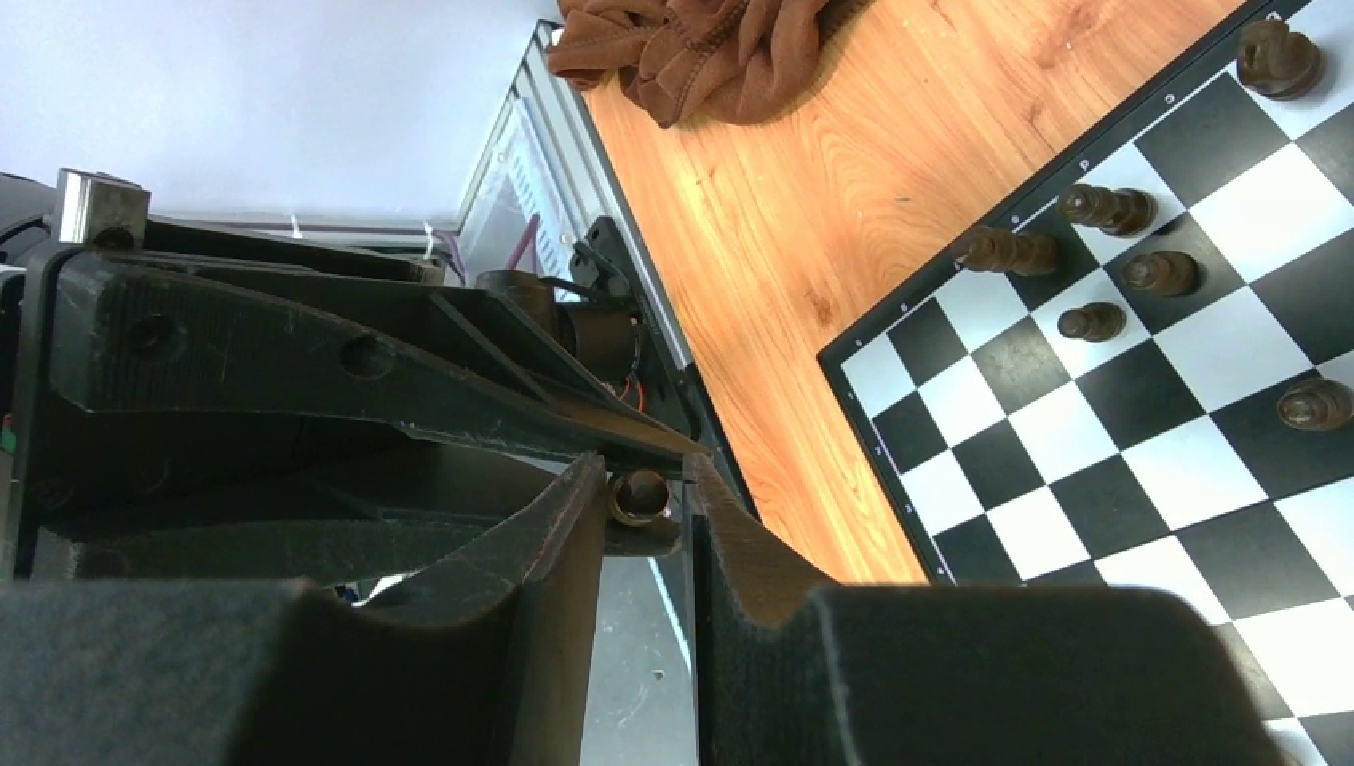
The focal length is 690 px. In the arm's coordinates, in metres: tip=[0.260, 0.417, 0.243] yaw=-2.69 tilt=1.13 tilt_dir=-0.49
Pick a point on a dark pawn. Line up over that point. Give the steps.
Dark pawn: pixel (1318, 399)
Spot straight below the gripper: (1051, 412)
Gap right in the picture: about 0.082 m
Gap up in the picture: about 0.011 m
Picture right, in the arm's axes = (cos(yaw), sin(yaw)) = (cos(-2.69), sin(-2.69)) = (-0.900, -0.436)
Picture up, in the arm's axes = (-sin(yaw), cos(yaw)) = (0.436, -0.900)
Move = gap right * picture right + gap up * picture up = 0.082 * (-0.900, -0.436) + 0.011 * (0.436, -0.900) = (-0.069, -0.046) m
Goal = tip + move = (0.260, 0.417) + (-0.069, -0.046) = (0.191, 0.371) m
Distance to move = sqrt((-0.069)^2 + (-0.046)^2) = 0.083 m
Lined up already (within 0.02 m)? 0.083 >= 0.02, so no
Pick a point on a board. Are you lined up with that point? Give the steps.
Board: pixel (1088, 463)
Spot straight below the gripper: (1051, 412)
Gap right in the picture: about 0.014 m
Gap up in the picture: about -0.019 m
Picture right, in the arm's axes = (cos(yaw), sin(yaw)) = (cos(-2.69), sin(-2.69)) = (-0.900, -0.436)
Picture up, in the arm's axes = (-sin(yaw), cos(yaw)) = (0.436, -0.900)
Move = gap right * picture right + gap up * picture up = 0.014 * (-0.900, -0.436) + (-0.019) * (0.436, -0.900) = (-0.021, 0.011) m
Goal = tip + move = (0.260, 0.417) + (-0.021, 0.011) = (0.239, 0.428) m
Distance to move = sqrt((-0.021)^2 + 0.011^2) = 0.024 m
Lined up (within 0.02 m)? 0.024 >= 0.02, so no
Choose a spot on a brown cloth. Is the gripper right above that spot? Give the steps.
Brown cloth: pixel (717, 55)
Spot straight below the gripper: (1051, 412)
Gap right in the picture: about -0.172 m
Gap up in the picture: about 0.191 m
Picture right, in the arm's axes = (cos(yaw), sin(yaw)) = (cos(-2.69), sin(-2.69)) = (-0.900, -0.436)
Picture up, in the arm's axes = (-sin(yaw), cos(yaw)) = (0.436, -0.900)
Move = gap right * picture right + gap up * picture up = -0.172 * (-0.900, -0.436) + 0.191 * (0.436, -0.900) = (0.238, -0.097) m
Goal = tip + move = (0.260, 0.417) + (0.238, -0.097) = (0.498, 0.320) m
Distance to move = sqrt(0.238^2 + (-0.097)^2) = 0.257 m
Lined up (within 0.02 m)? 0.257 >= 0.02, so no
